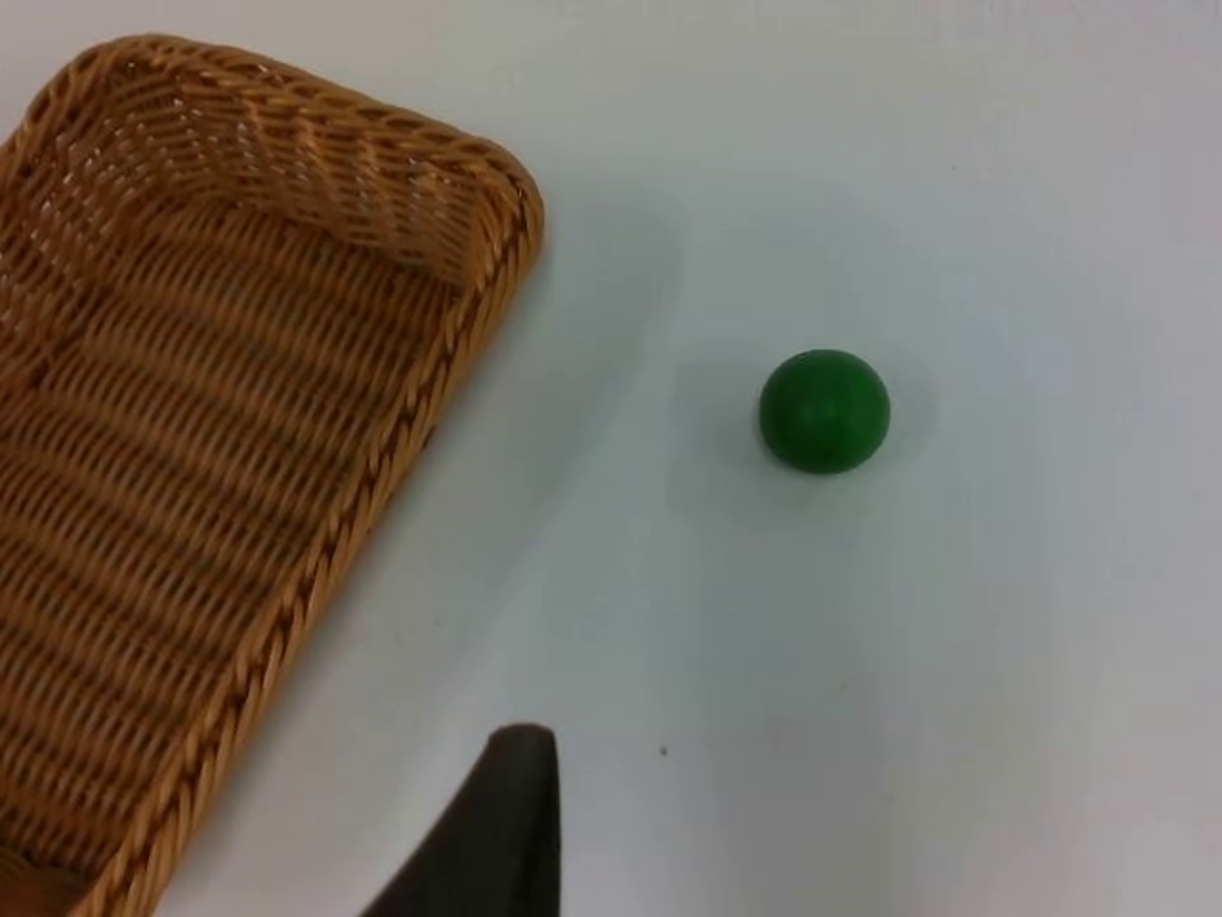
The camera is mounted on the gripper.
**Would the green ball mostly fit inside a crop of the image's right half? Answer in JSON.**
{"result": "yes"}

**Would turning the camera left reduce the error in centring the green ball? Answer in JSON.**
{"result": "no"}

